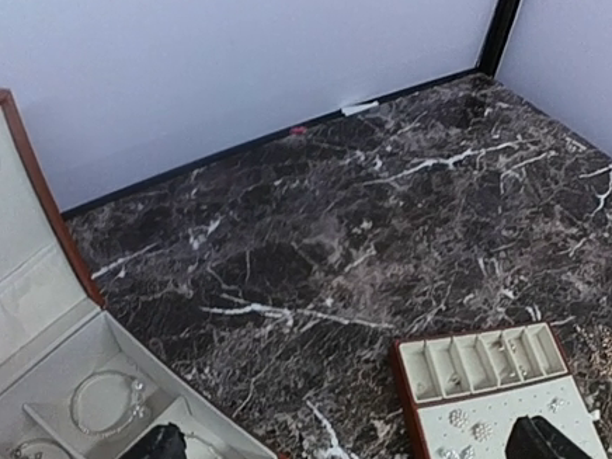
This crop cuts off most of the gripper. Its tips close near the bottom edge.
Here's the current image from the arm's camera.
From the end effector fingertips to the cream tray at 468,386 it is 297 millimetres.
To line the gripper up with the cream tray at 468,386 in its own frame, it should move 99 millimetres right and 196 millimetres down.
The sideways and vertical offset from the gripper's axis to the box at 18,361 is 226 millimetres left and 128 millimetres down.
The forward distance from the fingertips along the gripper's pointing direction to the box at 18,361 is 137 millimetres.
